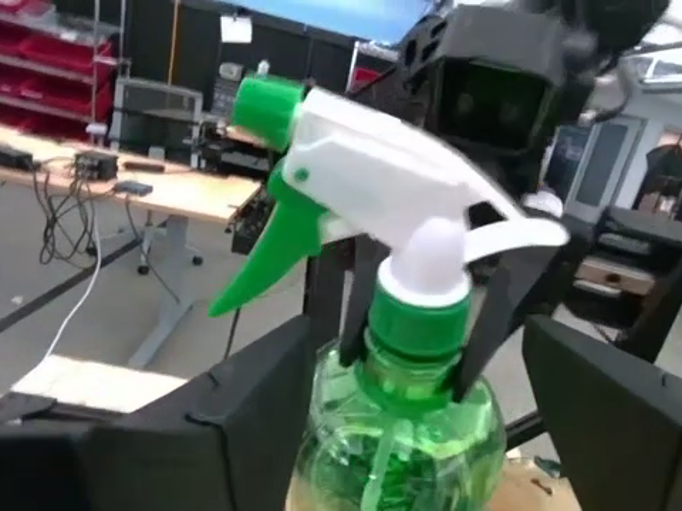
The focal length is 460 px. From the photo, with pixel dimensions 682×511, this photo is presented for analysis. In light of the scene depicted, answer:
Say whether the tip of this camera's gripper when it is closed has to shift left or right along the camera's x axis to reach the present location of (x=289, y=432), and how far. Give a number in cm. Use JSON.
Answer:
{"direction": "left", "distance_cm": 2.9}

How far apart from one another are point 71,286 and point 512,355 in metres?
2.662

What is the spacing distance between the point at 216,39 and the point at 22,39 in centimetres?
160.3

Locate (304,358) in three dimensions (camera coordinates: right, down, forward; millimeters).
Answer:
(-7, 21, 96)

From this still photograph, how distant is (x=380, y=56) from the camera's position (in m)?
4.413

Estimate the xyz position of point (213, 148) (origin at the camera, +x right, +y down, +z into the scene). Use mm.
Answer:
(-646, -551, 2428)

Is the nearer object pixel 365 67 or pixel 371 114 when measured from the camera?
pixel 371 114

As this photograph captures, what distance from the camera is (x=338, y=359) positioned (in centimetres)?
15.8

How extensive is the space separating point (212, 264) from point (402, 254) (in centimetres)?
332.0

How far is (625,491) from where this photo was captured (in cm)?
6.5

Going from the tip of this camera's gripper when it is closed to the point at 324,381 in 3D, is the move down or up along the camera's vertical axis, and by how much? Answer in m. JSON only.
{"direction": "down", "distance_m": 0.024}

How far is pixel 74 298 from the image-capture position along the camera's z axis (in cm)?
256.4

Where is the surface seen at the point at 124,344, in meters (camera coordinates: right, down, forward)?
(-1.015, 0.419, 2.251)

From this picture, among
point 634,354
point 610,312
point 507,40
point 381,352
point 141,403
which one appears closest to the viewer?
point 381,352

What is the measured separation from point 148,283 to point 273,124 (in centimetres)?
299.0

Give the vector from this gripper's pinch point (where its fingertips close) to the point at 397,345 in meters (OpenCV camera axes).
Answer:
(-0.003, 0.007, 0.027)

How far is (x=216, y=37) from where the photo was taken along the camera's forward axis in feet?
14.916

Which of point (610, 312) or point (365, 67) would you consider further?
point (365, 67)

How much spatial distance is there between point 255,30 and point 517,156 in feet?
16.233

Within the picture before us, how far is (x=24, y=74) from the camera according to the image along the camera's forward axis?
4.252m

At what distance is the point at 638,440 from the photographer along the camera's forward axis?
0.062m

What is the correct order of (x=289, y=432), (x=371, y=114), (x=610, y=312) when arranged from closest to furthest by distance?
(x=289, y=432) → (x=371, y=114) → (x=610, y=312)

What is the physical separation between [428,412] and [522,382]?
2777 mm

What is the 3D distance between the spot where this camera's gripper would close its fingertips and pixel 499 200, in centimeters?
4.4

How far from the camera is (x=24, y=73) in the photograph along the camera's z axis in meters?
4.252

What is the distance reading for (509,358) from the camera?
288.6 cm

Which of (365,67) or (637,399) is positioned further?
(365,67)
